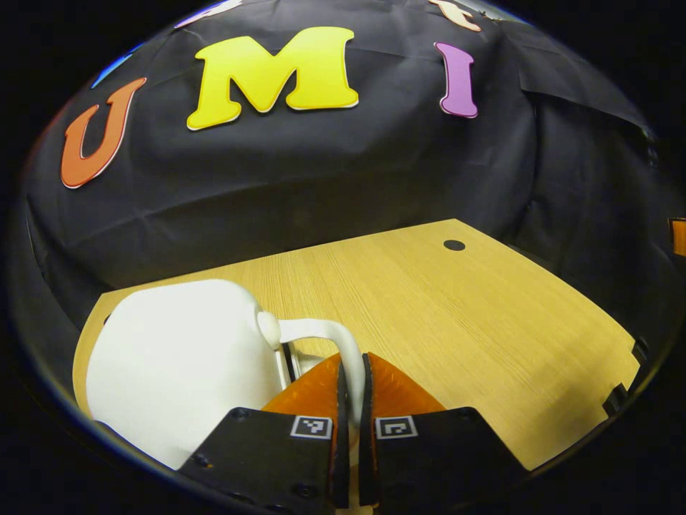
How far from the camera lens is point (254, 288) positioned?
411 mm

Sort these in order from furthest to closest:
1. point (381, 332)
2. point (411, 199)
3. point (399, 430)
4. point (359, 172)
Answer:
point (411, 199)
point (359, 172)
point (381, 332)
point (399, 430)

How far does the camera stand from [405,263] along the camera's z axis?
0.46m

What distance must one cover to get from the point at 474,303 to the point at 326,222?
1.202 feet

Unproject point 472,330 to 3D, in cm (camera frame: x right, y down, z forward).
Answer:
(19.3, 12.5, 28.6)

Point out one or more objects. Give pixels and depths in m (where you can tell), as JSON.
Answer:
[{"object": "wooden table", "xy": [476, 322], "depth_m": 0.299}, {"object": "small white suitcase", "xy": [176, 365]}]

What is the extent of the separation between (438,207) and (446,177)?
10.3cm

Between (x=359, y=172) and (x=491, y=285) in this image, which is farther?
(x=359, y=172)

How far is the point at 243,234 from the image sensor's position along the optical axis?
0.47m

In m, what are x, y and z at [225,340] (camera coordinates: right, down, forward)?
(-0.075, 0.058, 0.122)

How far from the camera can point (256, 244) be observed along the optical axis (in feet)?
1.61

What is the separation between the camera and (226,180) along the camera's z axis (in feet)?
1.29

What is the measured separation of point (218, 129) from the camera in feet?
1.10

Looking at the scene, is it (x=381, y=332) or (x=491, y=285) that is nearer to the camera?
(x=381, y=332)

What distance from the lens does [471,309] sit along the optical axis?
0.33 metres

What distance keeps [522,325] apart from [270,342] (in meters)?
0.38

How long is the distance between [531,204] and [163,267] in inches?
47.99

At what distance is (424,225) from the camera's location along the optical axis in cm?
62.1
